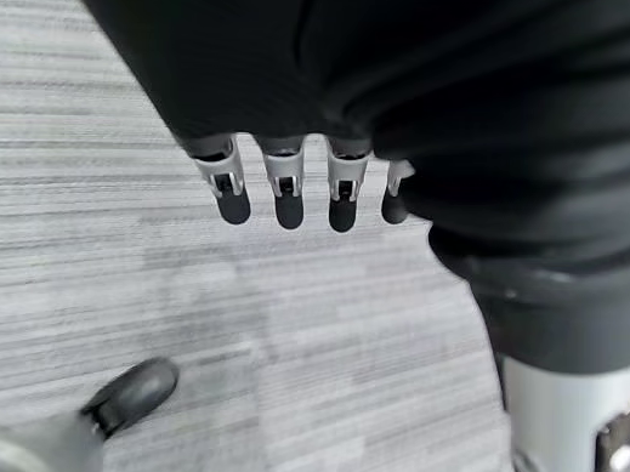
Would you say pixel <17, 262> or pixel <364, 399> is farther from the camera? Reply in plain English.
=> Pixel <364, 399> is more distant.
